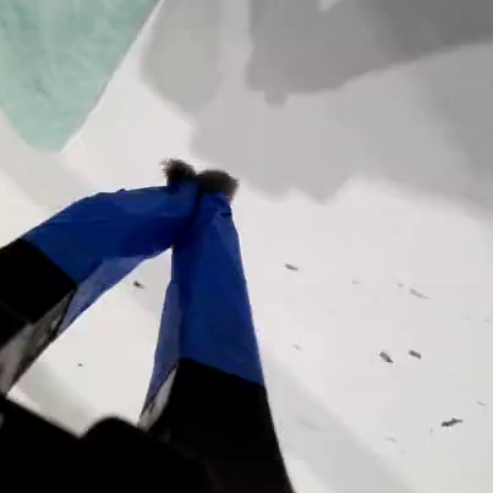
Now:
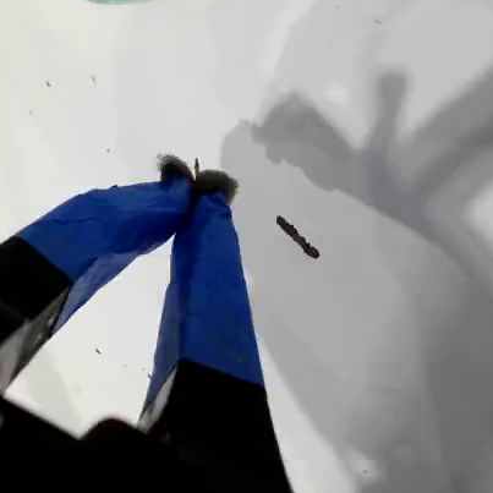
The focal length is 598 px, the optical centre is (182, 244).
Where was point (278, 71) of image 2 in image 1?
out of view
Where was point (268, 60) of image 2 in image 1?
out of view
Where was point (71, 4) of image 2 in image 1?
out of view
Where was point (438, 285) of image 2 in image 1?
out of view
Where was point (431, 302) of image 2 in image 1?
out of view
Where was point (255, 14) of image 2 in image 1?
out of view
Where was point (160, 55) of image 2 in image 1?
out of view
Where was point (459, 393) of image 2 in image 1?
out of view
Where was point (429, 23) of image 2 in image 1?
out of view
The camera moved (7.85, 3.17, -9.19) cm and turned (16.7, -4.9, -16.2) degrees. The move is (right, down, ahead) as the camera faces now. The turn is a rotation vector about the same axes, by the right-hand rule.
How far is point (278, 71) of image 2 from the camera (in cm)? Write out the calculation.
In image 1: out of view, so can't triangulate
Depth by eye ~ 16.3 cm
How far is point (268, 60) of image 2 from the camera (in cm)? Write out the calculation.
In image 1: out of view, so can't triangulate
Depth by eye ~ 16.5 cm
